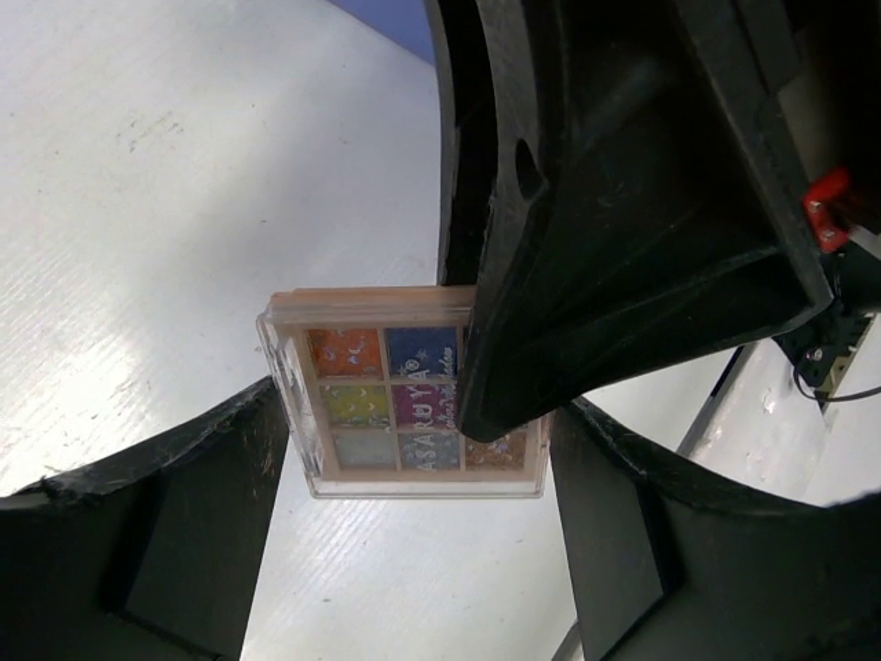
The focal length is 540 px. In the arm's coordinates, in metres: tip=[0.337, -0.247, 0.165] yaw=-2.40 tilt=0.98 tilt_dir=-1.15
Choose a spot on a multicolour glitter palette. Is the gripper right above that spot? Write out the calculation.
Multicolour glitter palette: pixel (365, 361)
Where the gripper would land: (418, 395)
Offset right in the image ≈ -0.018 m
Offset up in the image ≈ 0.010 m
Image right, in the arm's axes = (cos(yaw), sin(yaw)) = (cos(-2.40), sin(-2.40)) = (-0.737, -0.675)
Image up, in the arm's axes = (-sin(yaw), cos(yaw)) = (0.675, -0.737)
Move = offset right × image right + offset up × image up = -0.018 × (-0.737, -0.675) + 0.010 × (0.675, -0.737) = (0.020, 0.005) m
Goal = tip + move = (0.337, -0.247) + (0.020, 0.005) = (0.357, -0.242) m
Distance to move = √(0.020² + 0.005²) = 0.021 m
Lined up (within 0.02 m)? 0.021 ≥ 0.02, so no
